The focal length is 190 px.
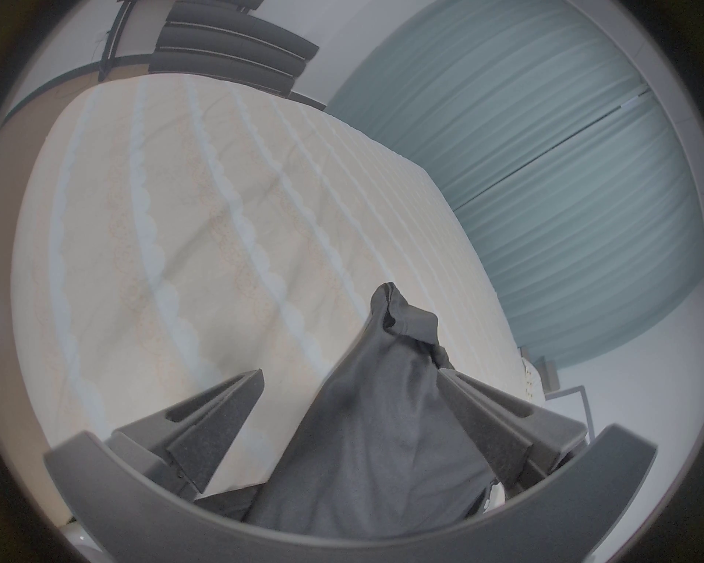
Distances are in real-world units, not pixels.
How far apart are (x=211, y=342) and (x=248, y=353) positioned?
0.026 meters

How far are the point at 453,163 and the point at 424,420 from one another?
1555mm

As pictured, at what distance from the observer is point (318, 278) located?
0.180 meters

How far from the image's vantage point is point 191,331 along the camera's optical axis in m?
0.096

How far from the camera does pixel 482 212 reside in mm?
1164

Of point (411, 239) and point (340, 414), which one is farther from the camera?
point (411, 239)

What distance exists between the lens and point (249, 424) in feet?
0.307

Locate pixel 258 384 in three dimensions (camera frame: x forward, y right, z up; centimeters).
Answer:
(9.0, -5.1, -5.6)

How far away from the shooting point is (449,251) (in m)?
0.548

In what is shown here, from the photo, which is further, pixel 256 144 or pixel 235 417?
pixel 256 144

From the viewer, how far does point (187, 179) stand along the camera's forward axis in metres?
0.124

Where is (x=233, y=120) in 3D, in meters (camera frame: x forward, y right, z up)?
(0.183, -0.161, 0.218)

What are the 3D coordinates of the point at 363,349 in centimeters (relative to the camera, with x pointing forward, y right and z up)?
(16.6, 1.0, -6.1)

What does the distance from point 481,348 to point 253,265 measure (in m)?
0.536

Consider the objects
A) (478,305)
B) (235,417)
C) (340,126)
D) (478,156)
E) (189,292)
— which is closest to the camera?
(235,417)

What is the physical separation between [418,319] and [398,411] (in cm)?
10.1

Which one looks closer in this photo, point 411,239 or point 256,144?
point 256,144

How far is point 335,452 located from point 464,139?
1.681 meters

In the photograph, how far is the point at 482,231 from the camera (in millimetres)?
1206

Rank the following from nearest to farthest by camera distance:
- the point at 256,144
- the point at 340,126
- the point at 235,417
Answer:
the point at 235,417 < the point at 256,144 < the point at 340,126

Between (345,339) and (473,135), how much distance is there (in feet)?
5.269

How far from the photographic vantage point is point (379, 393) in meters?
0.162

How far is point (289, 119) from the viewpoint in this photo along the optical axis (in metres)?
0.271
